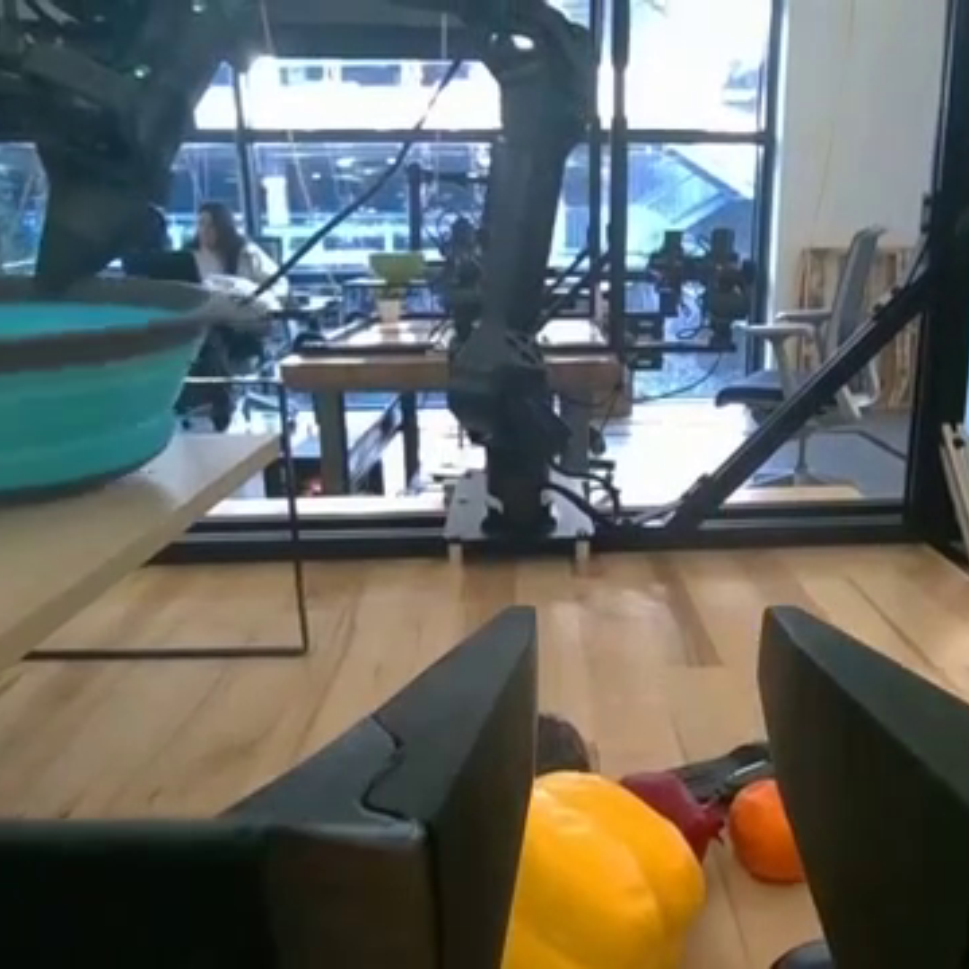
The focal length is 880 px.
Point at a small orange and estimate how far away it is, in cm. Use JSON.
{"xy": [760, 833], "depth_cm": 36.0}
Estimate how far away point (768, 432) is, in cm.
73.7
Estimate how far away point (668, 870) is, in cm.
28.8
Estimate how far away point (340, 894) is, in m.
0.042
